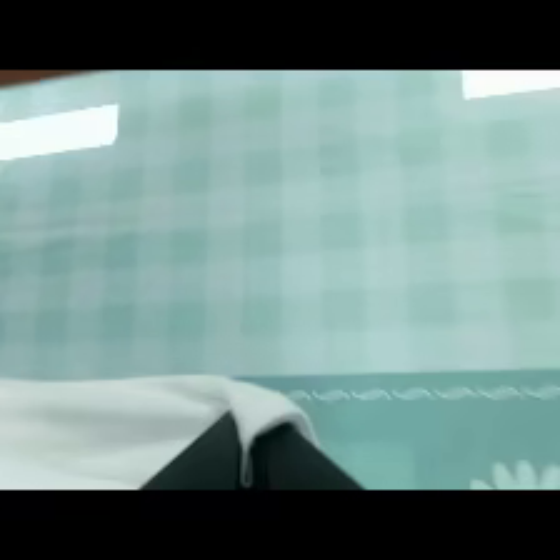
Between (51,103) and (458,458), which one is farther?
(51,103)

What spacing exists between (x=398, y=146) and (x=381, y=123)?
31 mm

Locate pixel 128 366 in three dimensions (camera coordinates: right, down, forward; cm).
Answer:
(-11.8, 5.7, 58.9)

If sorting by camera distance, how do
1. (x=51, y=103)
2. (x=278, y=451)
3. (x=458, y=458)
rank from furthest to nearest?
(x=51, y=103)
(x=458, y=458)
(x=278, y=451)

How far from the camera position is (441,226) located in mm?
546

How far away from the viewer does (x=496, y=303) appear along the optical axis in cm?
50.2

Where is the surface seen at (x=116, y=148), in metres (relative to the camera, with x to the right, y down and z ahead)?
(-0.146, -0.187, 0.658)

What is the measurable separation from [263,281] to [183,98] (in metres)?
0.239

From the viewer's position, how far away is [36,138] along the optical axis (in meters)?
0.691

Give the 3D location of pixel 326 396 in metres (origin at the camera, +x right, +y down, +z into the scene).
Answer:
(0.076, 0.078, 0.522)

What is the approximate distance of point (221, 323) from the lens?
1.887 ft

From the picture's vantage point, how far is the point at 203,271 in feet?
1.962

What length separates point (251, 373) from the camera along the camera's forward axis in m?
0.549

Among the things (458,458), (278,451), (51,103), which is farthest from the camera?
(51,103)

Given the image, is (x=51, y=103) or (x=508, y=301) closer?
(x=508, y=301)

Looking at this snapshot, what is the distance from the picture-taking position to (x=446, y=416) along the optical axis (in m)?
0.486

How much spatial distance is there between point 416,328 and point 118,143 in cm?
39.1

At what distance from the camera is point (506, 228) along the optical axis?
1.708 feet

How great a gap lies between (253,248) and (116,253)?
0.156 meters

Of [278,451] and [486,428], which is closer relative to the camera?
[278,451]

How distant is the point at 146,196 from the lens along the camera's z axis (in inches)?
25.10

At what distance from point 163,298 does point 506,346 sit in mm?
330

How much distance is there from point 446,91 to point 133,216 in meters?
0.347
